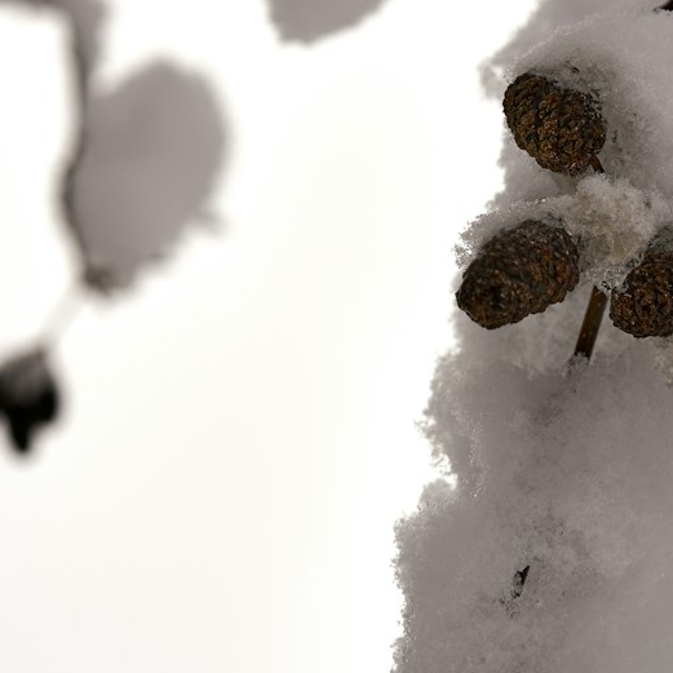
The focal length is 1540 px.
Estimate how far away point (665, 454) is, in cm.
20.8
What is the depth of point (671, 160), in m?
0.207
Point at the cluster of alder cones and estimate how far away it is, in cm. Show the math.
Pixel: (554, 249)
Edge pixels: (503, 96), (649, 339)
Size in the image = sqrt((649 - 503)^2 + (339 - 96)^2) = 283 px
Actual size: about 3.5 cm
Depth = focal length * actual size / size in the image = 1540 * 3.5 / 283 = 19.0 cm
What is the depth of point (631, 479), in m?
0.207
